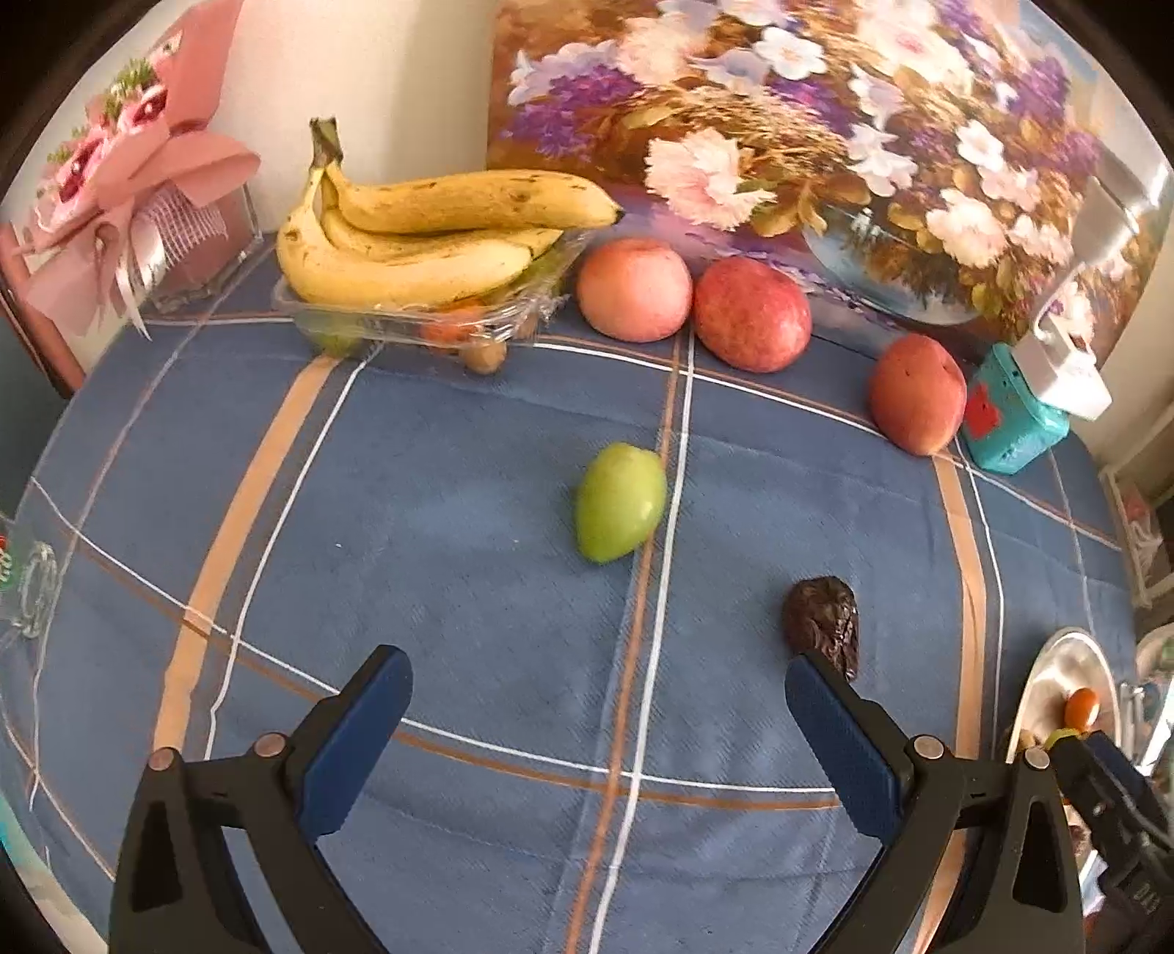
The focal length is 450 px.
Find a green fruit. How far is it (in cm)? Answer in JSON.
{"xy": [625, 488], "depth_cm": 18.8}
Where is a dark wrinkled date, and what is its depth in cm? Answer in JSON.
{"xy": [821, 617], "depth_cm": 17.5}
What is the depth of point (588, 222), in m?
0.205
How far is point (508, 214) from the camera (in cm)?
20.2
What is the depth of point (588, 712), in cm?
17.5
